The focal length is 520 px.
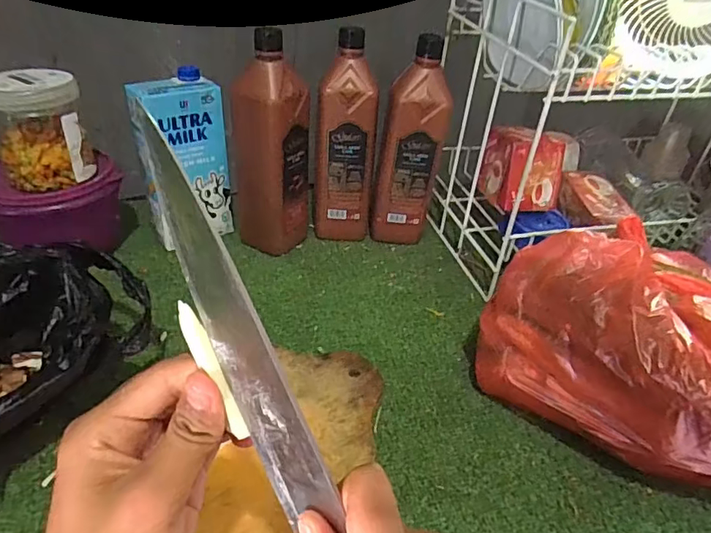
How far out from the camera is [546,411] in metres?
0.47

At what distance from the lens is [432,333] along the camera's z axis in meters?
0.58

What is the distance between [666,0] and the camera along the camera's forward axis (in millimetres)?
589

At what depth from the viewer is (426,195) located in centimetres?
67.7

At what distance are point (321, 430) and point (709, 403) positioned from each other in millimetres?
288

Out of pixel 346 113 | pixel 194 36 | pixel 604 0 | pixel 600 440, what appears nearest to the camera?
pixel 600 440

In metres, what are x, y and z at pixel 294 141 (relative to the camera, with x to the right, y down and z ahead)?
(-0.072, -0.148, 0.610)

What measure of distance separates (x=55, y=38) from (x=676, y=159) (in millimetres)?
1267

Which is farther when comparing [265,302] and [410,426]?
[265,302]

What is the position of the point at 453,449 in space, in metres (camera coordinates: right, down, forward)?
(0.088, 0.163, 0.460)

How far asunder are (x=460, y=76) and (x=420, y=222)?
20.4cm

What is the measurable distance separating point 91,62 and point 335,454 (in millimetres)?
1163

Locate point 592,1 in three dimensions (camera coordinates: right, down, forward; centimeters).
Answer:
(23.6, -26.3, 51.4)

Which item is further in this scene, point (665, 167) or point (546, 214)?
point (665, 167)

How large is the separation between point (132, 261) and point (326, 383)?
0.33 meters

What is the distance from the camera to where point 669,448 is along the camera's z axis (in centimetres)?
38.6

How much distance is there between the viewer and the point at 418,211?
69.1 cm

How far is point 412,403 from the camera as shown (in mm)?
498

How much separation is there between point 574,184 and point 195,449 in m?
0.64

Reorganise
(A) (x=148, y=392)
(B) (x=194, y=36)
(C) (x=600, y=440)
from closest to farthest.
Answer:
(A) (x=148, y=392) < (C) (x=600, y=440) < (B) (x=194, y=36)

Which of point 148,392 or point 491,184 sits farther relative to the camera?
point 491,184

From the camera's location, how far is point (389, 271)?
0.67m

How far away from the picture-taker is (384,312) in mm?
606
